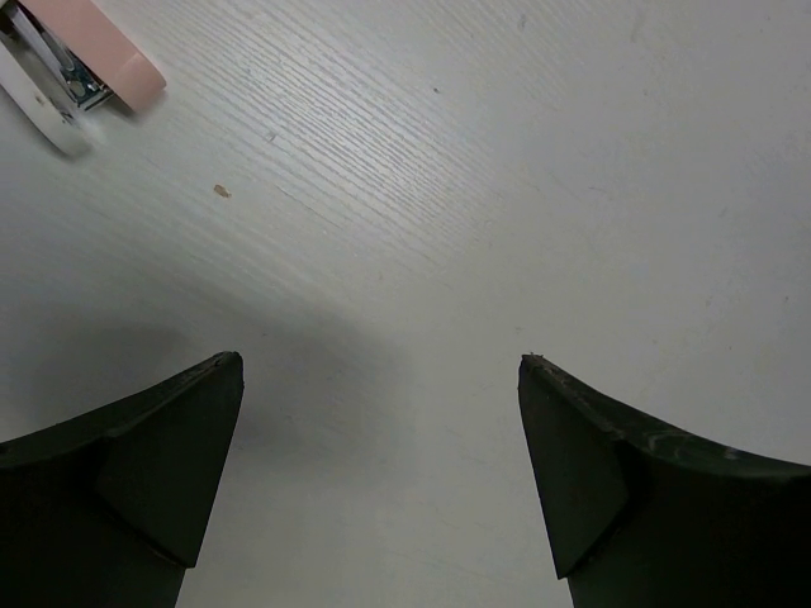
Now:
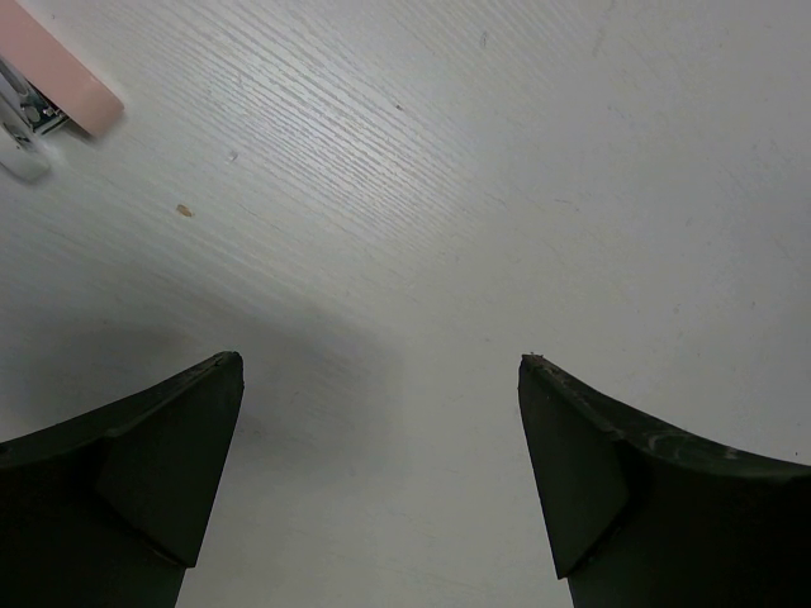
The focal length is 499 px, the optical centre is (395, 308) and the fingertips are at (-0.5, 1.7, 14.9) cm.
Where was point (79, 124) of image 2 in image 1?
[123, 100]
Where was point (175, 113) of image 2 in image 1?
[215, 92]
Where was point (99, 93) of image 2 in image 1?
[143, 68]
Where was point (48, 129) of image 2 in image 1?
[91, 105]
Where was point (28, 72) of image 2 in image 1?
[74, 46]
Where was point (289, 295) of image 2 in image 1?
[320, 280]
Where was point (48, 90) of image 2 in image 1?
[93, 65]
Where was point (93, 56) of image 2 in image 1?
[135, 33]
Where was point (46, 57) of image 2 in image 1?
[92, 31]
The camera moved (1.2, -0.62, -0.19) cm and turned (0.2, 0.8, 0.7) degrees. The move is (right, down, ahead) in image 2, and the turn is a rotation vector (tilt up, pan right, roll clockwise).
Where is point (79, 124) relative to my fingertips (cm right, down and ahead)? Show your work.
Same point in image 1: (123, 100)
Lens distortion: small
Corrected for the turn = (123, 100) rotated by (-0.2, -0.8, -0.7) degrees = (112, 104)
Parallax in x = 112 − 79 = 33 px
Pixels from centre = 112 − 395 = -283 px
Depth = (focal length × move right − pixels from centre × move ahead) ÷ parallax = (499 × 1.2 − (-283) × (-0.19)) ÷ 33 = (598.8 − 53.77) ÷ 33 = 545.03 ÷ 33 = 16.5 cm
Right of the camera ≈ -10.6 cm
Down from the camera ≈ -6.2 cm
Offset = (right, down, depth) − fingertips = (-10.6, -6.2, 16.5) − (-0.5, 1.7, 14.9) = (-10.1, -7.9, 1.6) cm
Is that point where the fingertips would close? no
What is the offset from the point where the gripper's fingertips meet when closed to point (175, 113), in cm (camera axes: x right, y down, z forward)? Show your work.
Same point in image 1: (215, 92)
Lens distortion: small
Corrected for the turn = (215, 92) rotated by (-0.2, -0.8, -0.7) degrees = (205, 95)
Parallax in x = 205 − 175 = 30 px
Pixels from centre = 205 − 395 = -190 px
Depth = (focal length × move right − pixels from centre × move ahead) ÷ parallax = (499 × 1.2 − (-190) × (-0.19)) ÷ 30 = (598.8 − 36.1) ÷ 30 = 562.7 ÷ 30 = 18.8 cm
Right of the camera ≈ -8.4 cm
Down from the camera ≈ -7.5 cm
Offset = (right, down, depth) − fingertips = (-8.4, -7.5, 18.8) − (-0.5, 1.7, 14.9) = (-7.9, -9.2, 3.9) cm
Is that point where the fingertips would close? no
